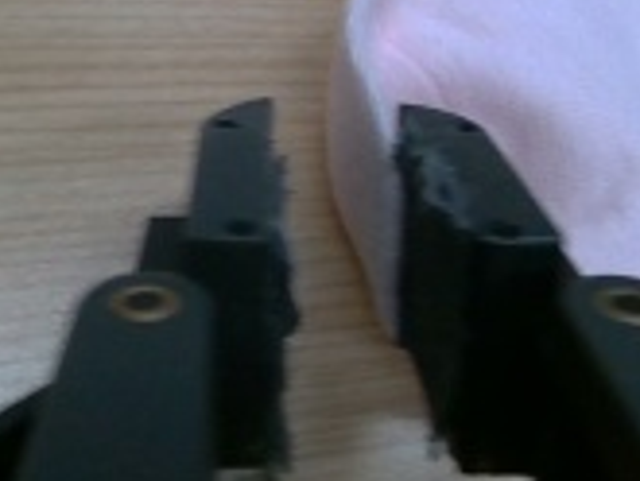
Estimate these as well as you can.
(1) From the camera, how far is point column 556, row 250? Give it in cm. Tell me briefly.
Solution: The depth at point column 556, row 250 is 7.5 cm.
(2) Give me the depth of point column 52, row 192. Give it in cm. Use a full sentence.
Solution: The z-distance from the camera to point column 52, row 192 is 10.7 cm.
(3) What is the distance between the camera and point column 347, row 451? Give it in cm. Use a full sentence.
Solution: Point column 347, row 451 appears at a camera distance of 10.6 cm.
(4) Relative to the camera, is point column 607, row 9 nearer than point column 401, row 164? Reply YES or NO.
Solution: NO.
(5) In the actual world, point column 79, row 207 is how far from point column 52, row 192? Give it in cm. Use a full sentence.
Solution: Point column 79, row 207 and point column 52, row 192 sit about 0.4 cm from each other.
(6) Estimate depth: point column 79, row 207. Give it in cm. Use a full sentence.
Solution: In this image, the depth of point column 79, row 207 is roughly 10.7 cm.
